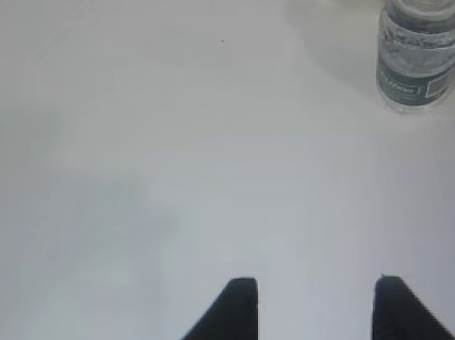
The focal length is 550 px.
The end effector points straight at the bottle after shifting 0.068 metres to the right and 0.042 metres up.
For the fingertips to be even with the bottle, the arm must advance 0.241 metres.
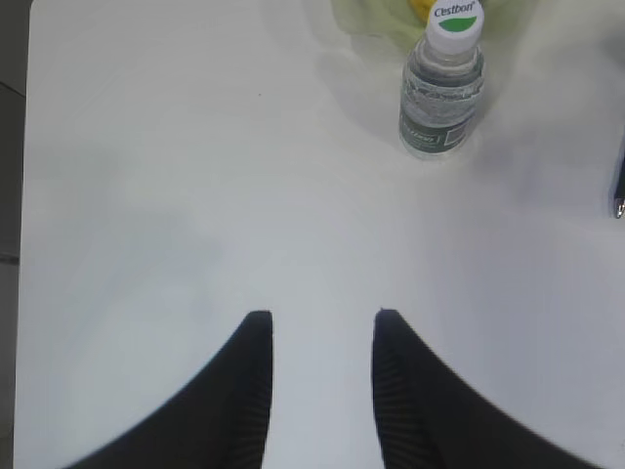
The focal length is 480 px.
The end effector points straight at the bottle at 443,70 after shifting 0.081 metres to the right and 0.050 metres up.
For the fingertips to be even with the bottle at 443,70, the arm must advance 0.226 metres.
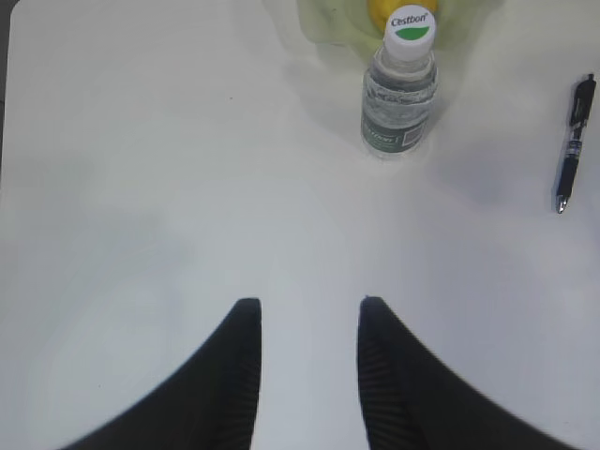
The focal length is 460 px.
The end effector points straight at the bottle at 400,77 after shifting 0.068 metres to the right and 0.043 metres up.
For the fingertips to be even with the pen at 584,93, the arm must advance 0.355 metres.
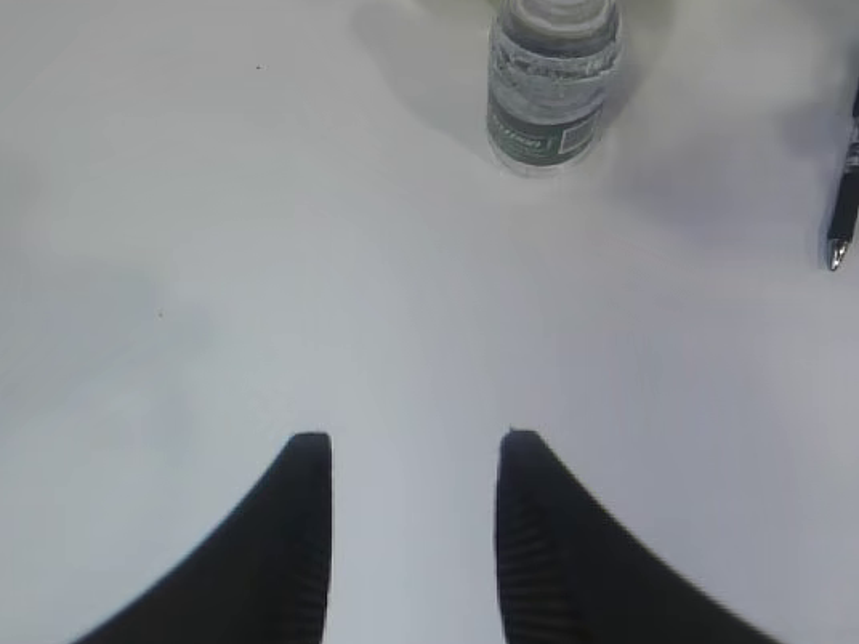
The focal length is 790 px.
The end effector points straight at the bottle after shifting 0.059 metres to the right and 0.052 metres up.
For the fingertips to be even with the bottle, the arm must advance 0.230 metres.
